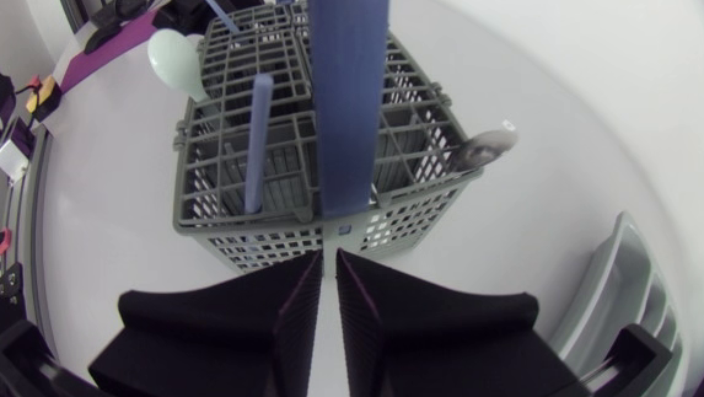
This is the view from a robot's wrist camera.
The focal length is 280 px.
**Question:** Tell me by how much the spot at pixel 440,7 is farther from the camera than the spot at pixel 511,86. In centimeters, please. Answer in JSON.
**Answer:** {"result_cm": 14.4}

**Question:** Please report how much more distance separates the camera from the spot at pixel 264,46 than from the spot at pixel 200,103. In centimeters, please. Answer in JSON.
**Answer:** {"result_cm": 2.8}

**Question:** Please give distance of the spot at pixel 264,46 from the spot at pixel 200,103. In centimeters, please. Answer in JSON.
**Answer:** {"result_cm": 6.6}

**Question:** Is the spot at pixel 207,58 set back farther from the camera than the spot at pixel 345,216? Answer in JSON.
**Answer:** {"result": true}

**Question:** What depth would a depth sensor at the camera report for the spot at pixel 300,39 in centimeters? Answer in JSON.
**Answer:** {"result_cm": 17.5}

